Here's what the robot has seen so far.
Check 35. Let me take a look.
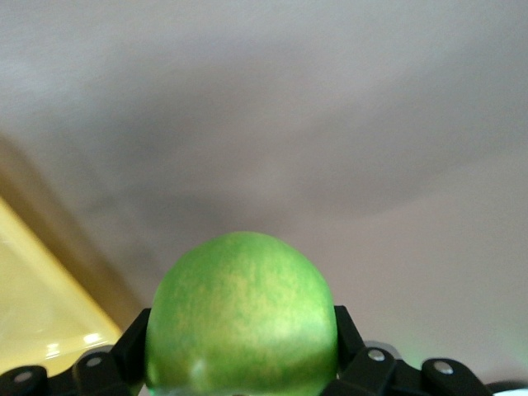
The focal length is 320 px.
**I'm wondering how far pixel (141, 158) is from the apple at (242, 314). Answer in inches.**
About 6.6 in, straight-line.

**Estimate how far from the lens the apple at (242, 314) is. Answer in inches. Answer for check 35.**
It's 4.2 in away.

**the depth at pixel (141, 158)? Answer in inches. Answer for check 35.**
9.3 in, roughly.

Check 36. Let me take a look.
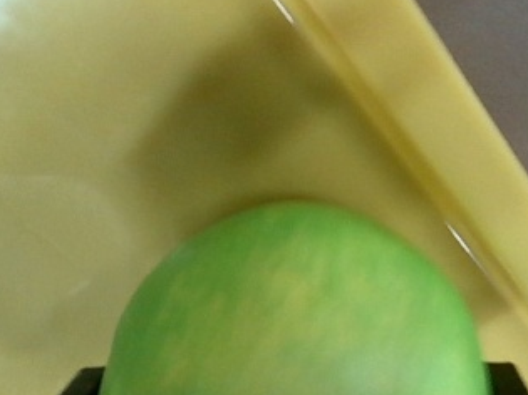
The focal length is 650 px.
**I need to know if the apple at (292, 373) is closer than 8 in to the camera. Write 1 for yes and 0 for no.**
1

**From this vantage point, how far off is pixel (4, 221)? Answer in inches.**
Its depth is about 6.6 in.

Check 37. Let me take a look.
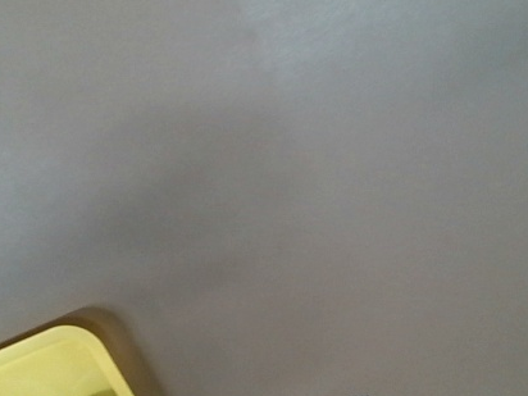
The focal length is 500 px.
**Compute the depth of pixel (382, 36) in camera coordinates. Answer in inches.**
I'd estimate 17.0 in.

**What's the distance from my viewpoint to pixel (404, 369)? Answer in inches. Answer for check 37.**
I'd estimate 20.3 in.

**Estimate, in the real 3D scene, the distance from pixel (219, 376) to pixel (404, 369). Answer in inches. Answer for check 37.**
7.6 in

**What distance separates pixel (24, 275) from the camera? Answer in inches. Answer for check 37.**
Close to 18.6 in.

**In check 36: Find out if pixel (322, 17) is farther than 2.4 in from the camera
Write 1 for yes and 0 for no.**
1

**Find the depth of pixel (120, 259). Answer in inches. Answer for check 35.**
Depth: 11.1 in.

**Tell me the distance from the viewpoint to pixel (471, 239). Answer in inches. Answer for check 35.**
Roughly 11.4 in.

